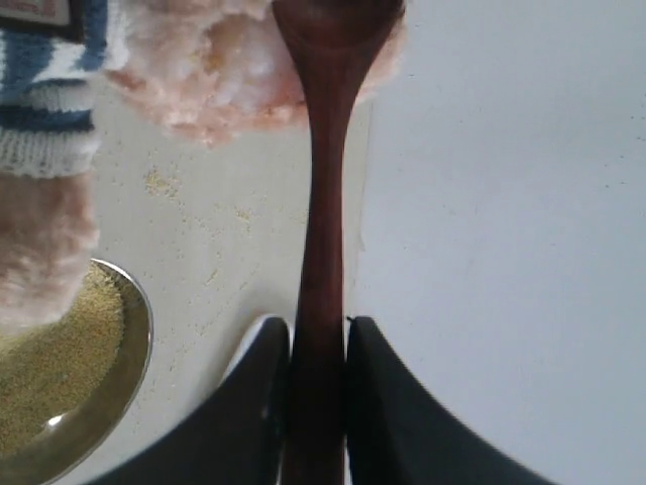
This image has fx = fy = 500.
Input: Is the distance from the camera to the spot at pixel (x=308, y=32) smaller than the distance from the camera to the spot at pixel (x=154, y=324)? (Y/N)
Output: Y.
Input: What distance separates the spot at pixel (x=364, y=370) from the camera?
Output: Roughly 9.1 cm.
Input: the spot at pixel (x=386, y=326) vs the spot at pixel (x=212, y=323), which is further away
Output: The spot at pixel (x=386, y=326).
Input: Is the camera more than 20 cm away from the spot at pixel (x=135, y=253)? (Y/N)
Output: Y.
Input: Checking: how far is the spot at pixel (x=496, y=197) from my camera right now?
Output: Roughly 54.1 cm.
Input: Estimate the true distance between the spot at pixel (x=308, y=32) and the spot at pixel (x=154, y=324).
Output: Roughly 33.4 cm.
